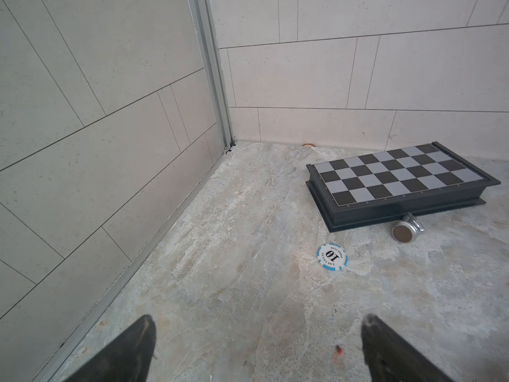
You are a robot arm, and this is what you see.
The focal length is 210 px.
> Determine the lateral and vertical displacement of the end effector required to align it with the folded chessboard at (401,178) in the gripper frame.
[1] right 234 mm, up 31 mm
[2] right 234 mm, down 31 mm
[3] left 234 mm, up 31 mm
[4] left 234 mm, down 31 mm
2
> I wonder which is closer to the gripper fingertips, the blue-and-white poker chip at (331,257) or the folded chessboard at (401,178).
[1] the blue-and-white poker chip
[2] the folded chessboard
1
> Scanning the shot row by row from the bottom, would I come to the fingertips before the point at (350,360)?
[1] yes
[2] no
2
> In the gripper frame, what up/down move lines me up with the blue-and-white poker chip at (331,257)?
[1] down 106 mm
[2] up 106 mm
1
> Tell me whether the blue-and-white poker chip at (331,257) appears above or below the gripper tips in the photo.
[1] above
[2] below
1
